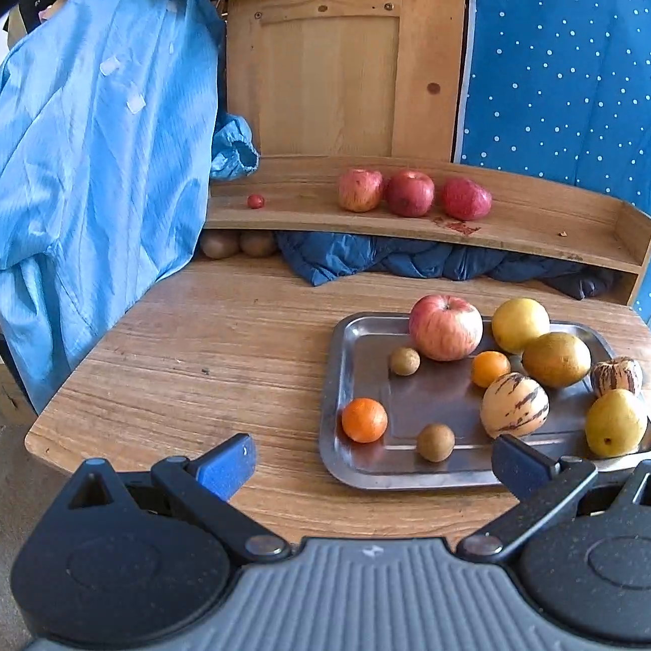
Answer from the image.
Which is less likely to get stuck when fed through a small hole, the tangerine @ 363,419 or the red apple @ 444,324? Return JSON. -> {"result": "the tangerine"}
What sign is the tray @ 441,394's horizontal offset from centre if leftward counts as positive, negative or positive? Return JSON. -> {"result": "negative"}
